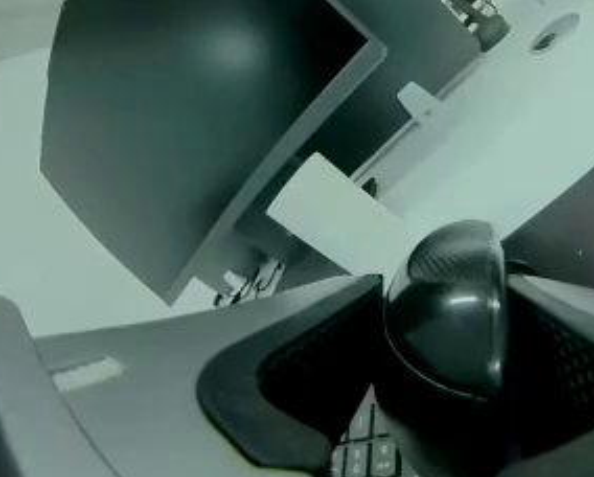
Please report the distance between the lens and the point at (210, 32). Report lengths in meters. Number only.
0.242
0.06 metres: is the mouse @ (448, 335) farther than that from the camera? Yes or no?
yes
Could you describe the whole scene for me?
This is a tilted, green-tinted view of what looks like a desk area, with a large dark screen in the upper left and pale surfaces around it. In the foreground, black gripper fingers sit on either side of a dark, rounded object. Some dark keys with light markings show at the bottom.
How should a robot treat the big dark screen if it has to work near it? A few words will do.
Avoid bumping or pressing it.
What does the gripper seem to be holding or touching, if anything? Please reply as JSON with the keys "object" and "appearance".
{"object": "what looks like a computer mouse", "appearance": "black and rounded, with a glossy part and a finely patterned part"}
